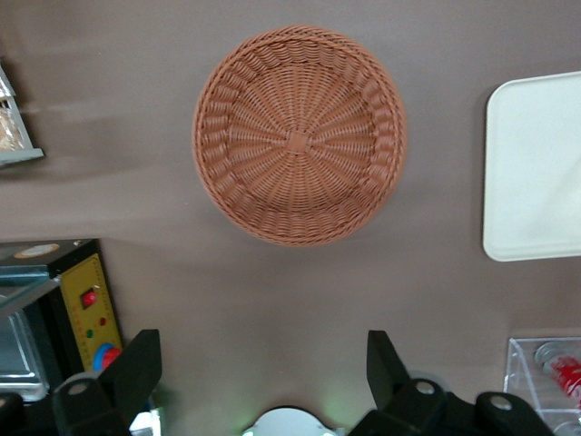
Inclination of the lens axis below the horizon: 73°
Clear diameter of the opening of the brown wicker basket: 273mm
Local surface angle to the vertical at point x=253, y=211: 34°
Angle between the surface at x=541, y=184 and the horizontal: 1°
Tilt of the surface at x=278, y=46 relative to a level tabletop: 63°
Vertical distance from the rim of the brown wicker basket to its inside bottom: 46mm
